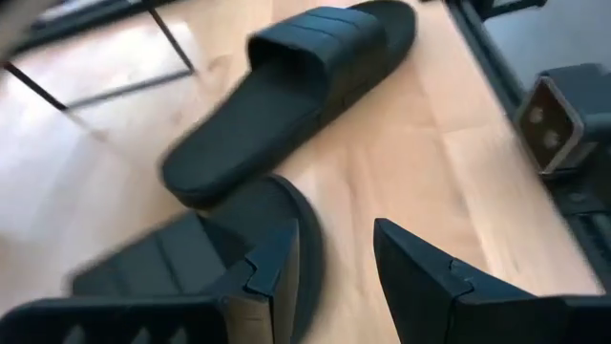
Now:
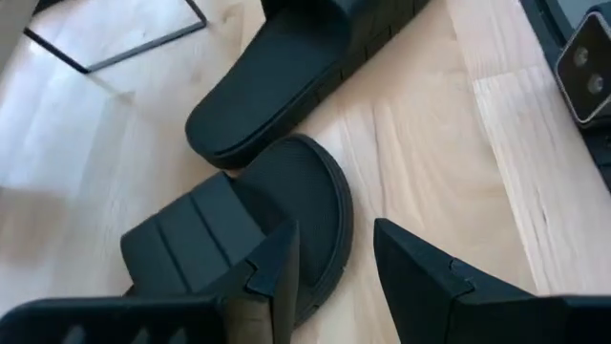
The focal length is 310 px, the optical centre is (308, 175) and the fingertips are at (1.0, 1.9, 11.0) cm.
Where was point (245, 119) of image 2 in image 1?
[222, 159]
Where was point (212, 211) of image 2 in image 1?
[176, 249]
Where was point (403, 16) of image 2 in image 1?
[377, 75]
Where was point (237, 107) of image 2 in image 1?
[215, 147]
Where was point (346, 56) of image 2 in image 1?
[324, 105]
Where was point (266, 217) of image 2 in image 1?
[232, 254]
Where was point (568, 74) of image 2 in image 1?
[528, 129]
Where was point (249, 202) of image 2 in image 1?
[218, 241]
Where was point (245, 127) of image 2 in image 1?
[222, 166]
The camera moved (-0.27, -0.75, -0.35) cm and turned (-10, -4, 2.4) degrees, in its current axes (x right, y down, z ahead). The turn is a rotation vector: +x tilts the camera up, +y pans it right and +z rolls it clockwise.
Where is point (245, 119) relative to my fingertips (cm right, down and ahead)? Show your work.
Same point in image 1: (222, 159)
Lens distortion: small, but the shift is too small to rely on once the turn is undone
Estimated depth: about 23.0 cm
Right of the camera = (x - centre x) * depth / focal length = (245 - 308) * 23.0 / 310 = -4.7 cm
Down from the camera = (y - centre y) * depth / focal length = (119 - 175) * 23.0 / 310 = -4.2 cm
Offset = (right, down, depth) - fingertips = (-4.7, -4.2, 23.0) - (1.0, 1.9, 11.0) = (-5.7, -6.1, 12.0) cm
If I closed now, would that point be between the fingertips? no
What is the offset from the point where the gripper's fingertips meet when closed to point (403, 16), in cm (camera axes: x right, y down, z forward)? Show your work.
Same point in image 1: (377, 75)
Lens distortion: small, but the shift is too small to rely on once the turn is undone
Estimated depth: about 23.0 cm
Right of the camera = (x - centre x) * depth / focal length = (403 - 308) * 23.0 / 310 = 7.0 cm
Down from the camera = (y - centre y) * depth / focal length = (16 - 175) * 23.0 / 310 = -11.8 cm
Offset = (right, down, depth) - fingertips = (7.0, -11.8, 23.0) - (1.0, 1.9, 11.0) = (6.0, -13.7, 12.0) cm
If I closed now, would that point be between the fingertips? no
